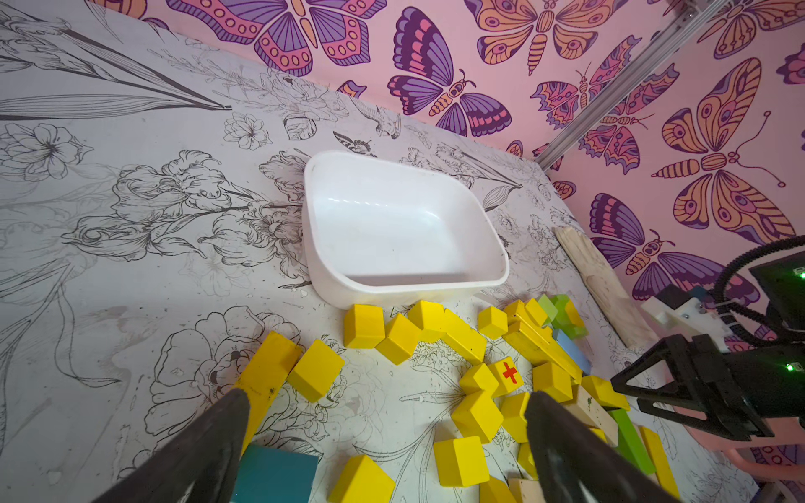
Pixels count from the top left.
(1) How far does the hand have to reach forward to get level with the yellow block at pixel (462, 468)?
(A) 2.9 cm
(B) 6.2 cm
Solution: (B)
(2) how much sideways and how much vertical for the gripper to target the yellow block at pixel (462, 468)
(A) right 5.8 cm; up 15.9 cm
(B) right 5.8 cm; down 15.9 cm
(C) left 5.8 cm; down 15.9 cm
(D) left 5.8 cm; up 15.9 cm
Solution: (B)
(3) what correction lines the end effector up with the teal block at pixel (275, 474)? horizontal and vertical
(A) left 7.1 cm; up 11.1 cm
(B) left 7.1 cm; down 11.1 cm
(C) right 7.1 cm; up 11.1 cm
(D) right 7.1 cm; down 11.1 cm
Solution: (B)
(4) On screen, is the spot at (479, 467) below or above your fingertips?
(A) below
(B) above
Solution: (A)
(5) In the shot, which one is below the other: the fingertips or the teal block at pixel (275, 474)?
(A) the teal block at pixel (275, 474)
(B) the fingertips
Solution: (A)
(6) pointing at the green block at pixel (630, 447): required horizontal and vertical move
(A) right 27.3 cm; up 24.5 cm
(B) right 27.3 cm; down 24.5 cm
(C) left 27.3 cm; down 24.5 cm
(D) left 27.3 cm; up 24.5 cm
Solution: (B)
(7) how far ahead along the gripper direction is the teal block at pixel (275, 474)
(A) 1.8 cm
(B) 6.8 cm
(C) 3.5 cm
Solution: (C)
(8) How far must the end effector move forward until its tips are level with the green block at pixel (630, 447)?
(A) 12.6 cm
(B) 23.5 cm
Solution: (A)
